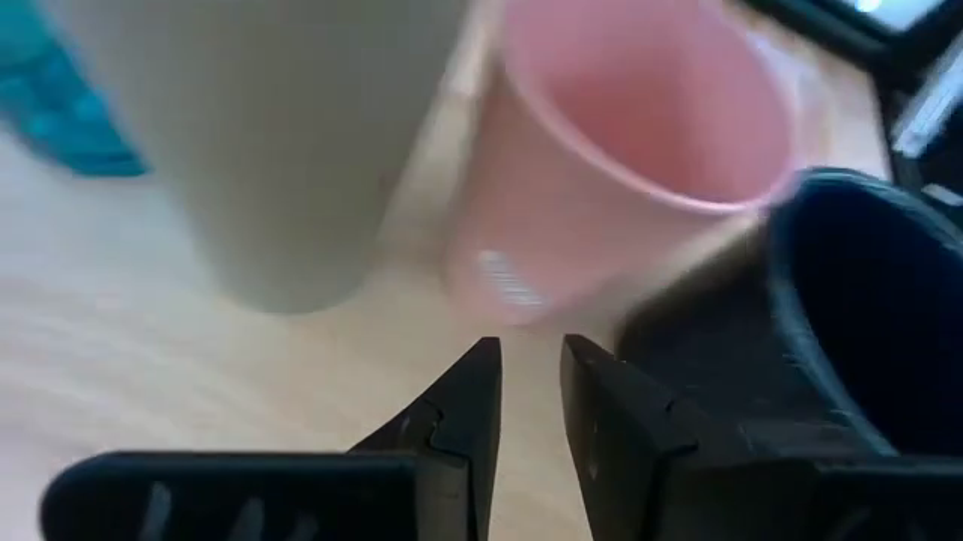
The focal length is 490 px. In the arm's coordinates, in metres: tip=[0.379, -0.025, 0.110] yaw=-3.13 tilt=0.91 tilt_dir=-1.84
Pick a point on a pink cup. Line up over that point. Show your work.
Pink cup: pixel (634, 148)
Going straight down, the gripper lands at: (449, 426)
Offset right in the picture ≈ 0.041 m
Offset up in the picture ≈ 0.079 m
Picture right, in the arm's axes = (cos(yaw), sin(yaw)) = (cos(-3.13), sin(-3.13)) = (-1.000, -0.012)
Picture up, in the arm's axes = (-sin(yaw), cos(yaw)) = (0.012, -1.000)
Move = offset right × picture right + offset up × picture up = 0.041 × (-1.000, -0.012) + 0.079 × (0.012, -1.000) = (-0.040, -0.079) m
Target = tip + move = (0.379, -0.025) + (-0.040, -0.079) = (0.339, -0.104) m
Distance to move = √((-0.040)² + (-0.079)²) = 0.089 m
Lined up before moving (within 0.02 m)? 0.089 ≥ 0.02, so no
